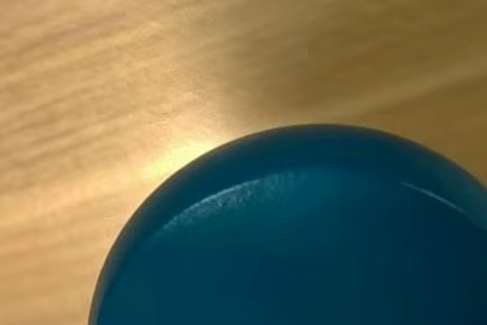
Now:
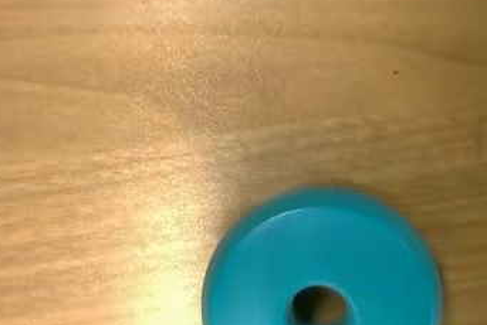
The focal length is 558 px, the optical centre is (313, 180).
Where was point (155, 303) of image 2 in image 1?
out of view
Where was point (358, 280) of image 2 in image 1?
out of view
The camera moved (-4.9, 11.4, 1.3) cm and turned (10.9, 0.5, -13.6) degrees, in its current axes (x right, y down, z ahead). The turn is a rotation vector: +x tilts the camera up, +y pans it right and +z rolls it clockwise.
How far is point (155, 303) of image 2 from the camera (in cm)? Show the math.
In image 1: out of view, so can't triangulate
Estimated depth ≈ 16.0 cm
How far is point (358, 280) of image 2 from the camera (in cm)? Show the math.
In image 1: out of view, so can't triangulate
Estimated depth ≈ 13.6 cm
